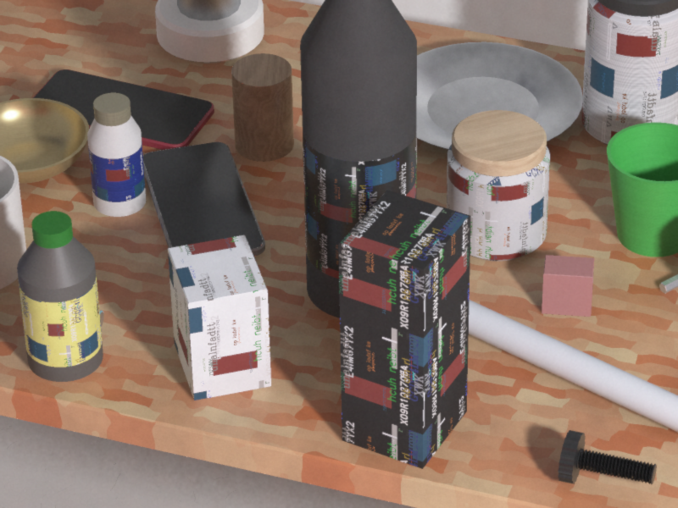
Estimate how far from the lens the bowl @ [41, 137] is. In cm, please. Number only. 223
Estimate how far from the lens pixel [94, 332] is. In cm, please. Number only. 197
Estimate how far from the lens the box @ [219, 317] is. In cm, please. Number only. 192
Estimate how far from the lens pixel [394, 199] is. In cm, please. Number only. 185
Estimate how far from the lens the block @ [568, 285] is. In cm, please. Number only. 202
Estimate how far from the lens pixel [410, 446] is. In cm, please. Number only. 189
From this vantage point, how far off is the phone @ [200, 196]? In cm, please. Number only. 216
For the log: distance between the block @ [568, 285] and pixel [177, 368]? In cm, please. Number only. 31
